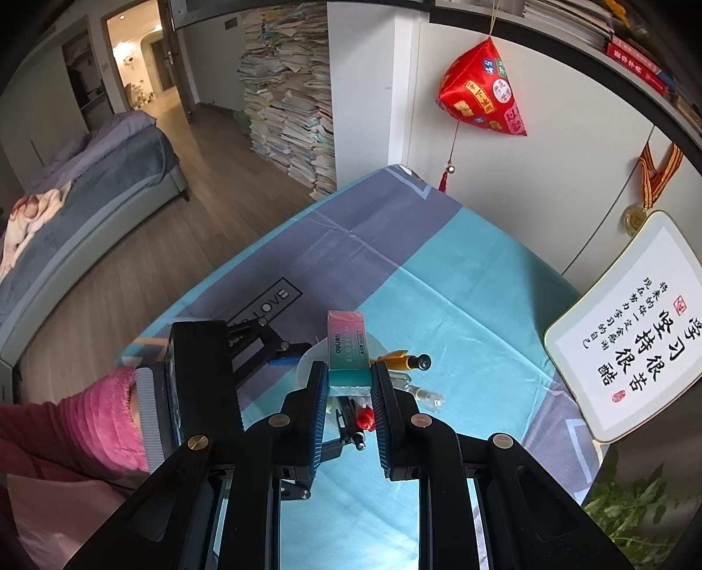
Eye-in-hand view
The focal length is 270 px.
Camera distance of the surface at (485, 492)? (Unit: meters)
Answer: 0.055 m.
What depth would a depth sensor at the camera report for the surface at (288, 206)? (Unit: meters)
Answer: 1.185 m.
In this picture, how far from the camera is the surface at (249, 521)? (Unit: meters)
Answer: 0.040 m.
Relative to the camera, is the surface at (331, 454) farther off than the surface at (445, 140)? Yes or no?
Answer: No.
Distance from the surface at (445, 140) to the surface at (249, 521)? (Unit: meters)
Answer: 0.712 m.
